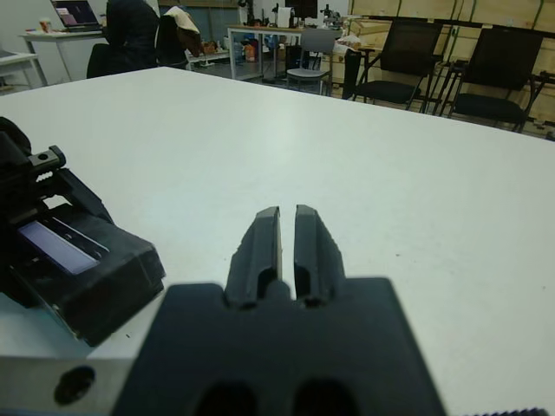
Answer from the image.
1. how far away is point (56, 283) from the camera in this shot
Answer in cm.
12.7
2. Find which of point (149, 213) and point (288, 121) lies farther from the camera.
point (288, 121)
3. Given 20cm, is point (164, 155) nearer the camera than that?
no
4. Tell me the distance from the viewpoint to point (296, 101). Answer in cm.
50.4
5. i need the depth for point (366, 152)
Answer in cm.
33.3
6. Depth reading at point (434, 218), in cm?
23.0
